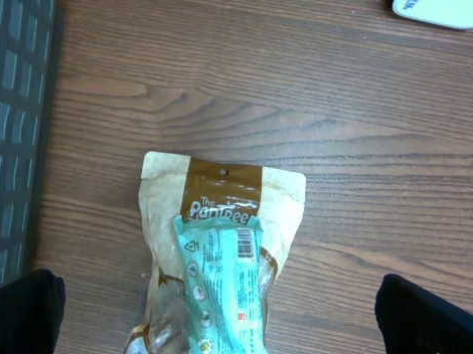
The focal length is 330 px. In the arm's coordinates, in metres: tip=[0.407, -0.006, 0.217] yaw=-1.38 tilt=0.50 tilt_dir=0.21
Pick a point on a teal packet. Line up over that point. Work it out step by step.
Teal packet: pixel (218, 241)
Where the gripper would land: (216, 222)
Offset right in the picture ≈ 0.001 m
Offset up in the picture ≈ -0.015 m
Picture right, in the arm's axes = (cos(yaw), sin(yaw)) = (cos(-1.38), sin(-1.38)) = (0.190, -0.982)
Picture up, in the arm's axes = (-sin(yaw), cos(yaw)) = (0.982, 0.190)
Move = offset right × picture right + offset up × picture up = 0.001 × (0.190, -0.982) + (-0.015) × (0.982, 0.190) = (-0.015, -0.004) m
New position = tip + move = (0.407, -0.006) + (-0.015, -0.004) = (0.392, -0.010) m
Distance to move = √((-0.015)² + (-0.004)²) = 0.016 m
Already lined up (within 0.02 m)? 0.016 < 0.02, so yes
